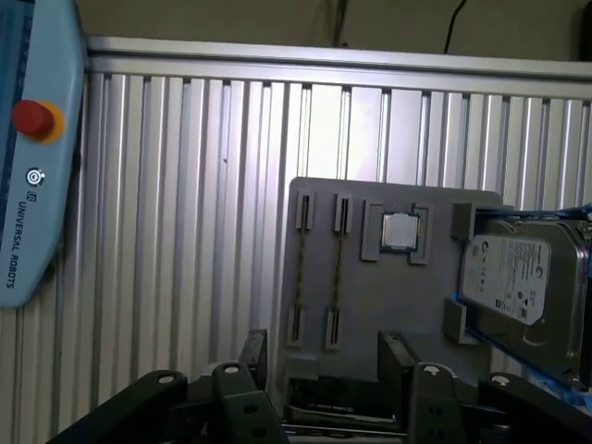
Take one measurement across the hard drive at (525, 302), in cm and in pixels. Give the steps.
Actual size ≈ 10.2 cm
Opposite edges: (525, 216), (525, 363)
Size in the image = 363 - 216 = 147 px
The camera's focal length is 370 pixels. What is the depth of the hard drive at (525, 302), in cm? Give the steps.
Distance = focal length × actual size / size in the image = 370 × 10.2 / 147 = 25.7 cm
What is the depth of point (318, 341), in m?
0.358
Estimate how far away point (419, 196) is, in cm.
35.2
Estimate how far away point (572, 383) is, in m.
0.214
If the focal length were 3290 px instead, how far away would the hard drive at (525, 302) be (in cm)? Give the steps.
Distance = focal length × actual size / size in the image = 3290 × 10.2 / 147 = 228.3 cm
